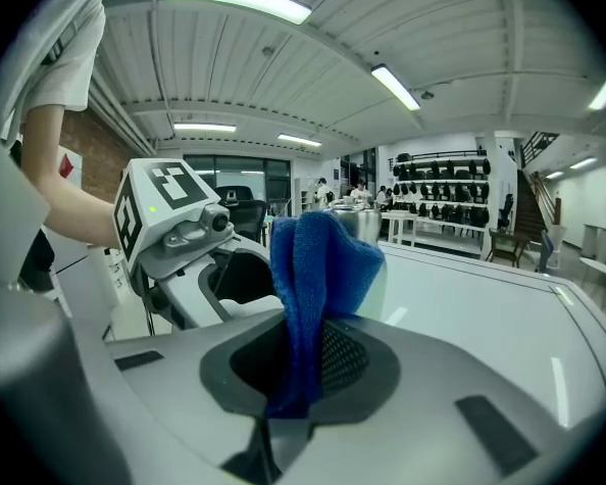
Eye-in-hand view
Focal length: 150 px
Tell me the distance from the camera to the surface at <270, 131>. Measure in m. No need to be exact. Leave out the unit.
3.4
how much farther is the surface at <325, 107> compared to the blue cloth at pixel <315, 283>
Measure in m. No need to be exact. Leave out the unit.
2.3
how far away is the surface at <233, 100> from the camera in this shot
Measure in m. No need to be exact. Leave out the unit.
2.0
